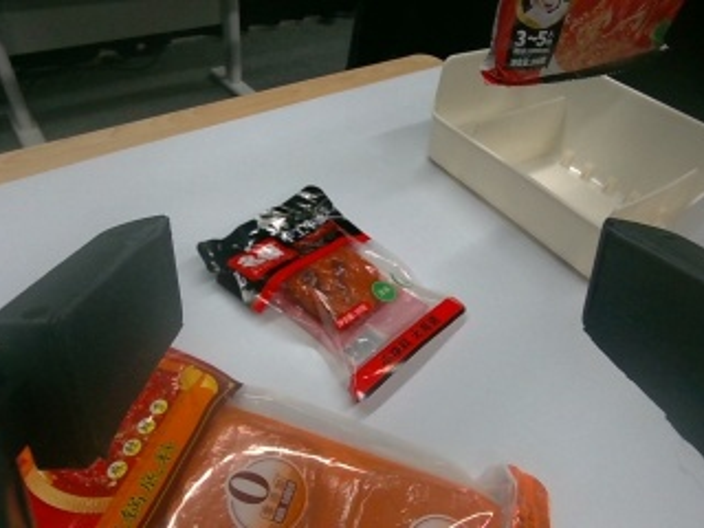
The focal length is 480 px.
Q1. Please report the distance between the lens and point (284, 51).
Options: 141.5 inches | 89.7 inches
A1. 89.7 inches

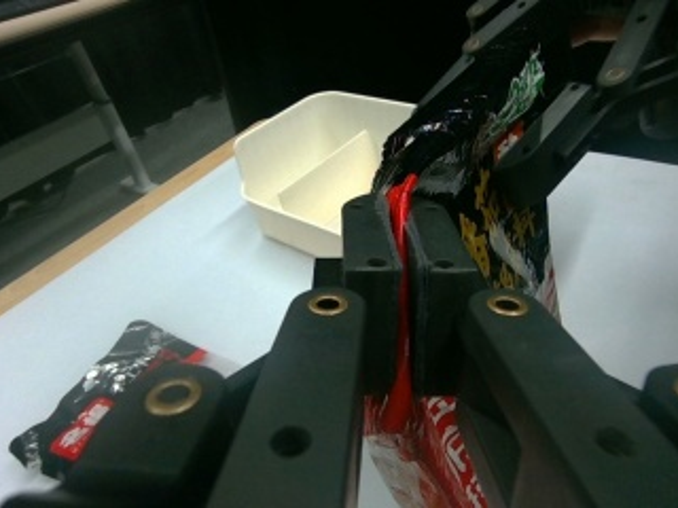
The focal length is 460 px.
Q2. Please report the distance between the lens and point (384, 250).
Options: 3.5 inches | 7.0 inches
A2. 3.5 inches

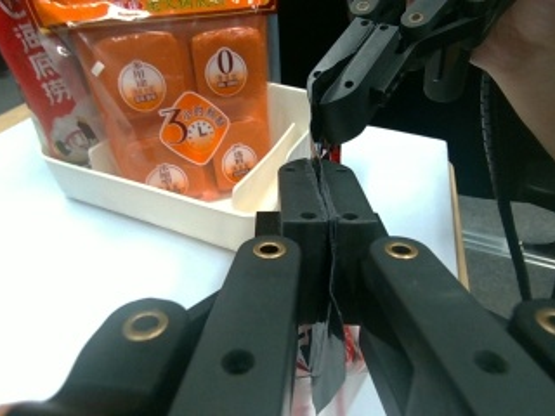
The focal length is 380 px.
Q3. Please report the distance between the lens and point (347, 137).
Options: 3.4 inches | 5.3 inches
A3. 5.3 inches

